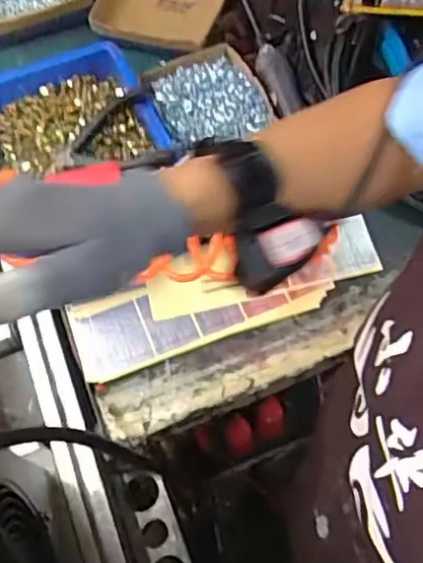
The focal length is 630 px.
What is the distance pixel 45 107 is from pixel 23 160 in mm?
83

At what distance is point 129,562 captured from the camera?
2.136ft

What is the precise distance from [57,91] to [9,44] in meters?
0.19

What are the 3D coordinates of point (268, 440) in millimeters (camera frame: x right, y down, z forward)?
(94, 260, 1033)

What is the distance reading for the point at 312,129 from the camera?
40.5 centimetres

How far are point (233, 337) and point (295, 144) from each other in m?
0.34

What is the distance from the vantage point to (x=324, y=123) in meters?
0.41

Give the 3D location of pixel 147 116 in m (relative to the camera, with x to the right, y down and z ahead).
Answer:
(-0.077, -0.199, 0.758)

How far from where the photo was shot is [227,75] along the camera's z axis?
2.677 ft

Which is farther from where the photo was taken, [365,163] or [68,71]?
[68,71]

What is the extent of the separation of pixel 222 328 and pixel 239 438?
359mm

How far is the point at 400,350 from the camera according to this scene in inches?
11.79

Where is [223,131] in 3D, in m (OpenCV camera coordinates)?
(0.015, -0.190, 0.793)

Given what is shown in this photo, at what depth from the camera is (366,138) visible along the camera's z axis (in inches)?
16.13

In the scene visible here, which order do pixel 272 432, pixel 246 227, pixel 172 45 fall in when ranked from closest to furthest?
1. pixel 246 227
2. pixel 172 45
3. pixel 272 432

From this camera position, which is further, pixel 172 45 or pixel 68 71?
pixel 172 45

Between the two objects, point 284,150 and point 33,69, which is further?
point 33,69

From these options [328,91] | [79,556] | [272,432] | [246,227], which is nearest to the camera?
[246,227]

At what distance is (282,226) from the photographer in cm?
38.5

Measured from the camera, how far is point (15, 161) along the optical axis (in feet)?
2.54

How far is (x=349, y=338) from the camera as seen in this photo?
687mm

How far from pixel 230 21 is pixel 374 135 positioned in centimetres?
51.6

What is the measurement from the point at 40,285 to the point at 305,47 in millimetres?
654
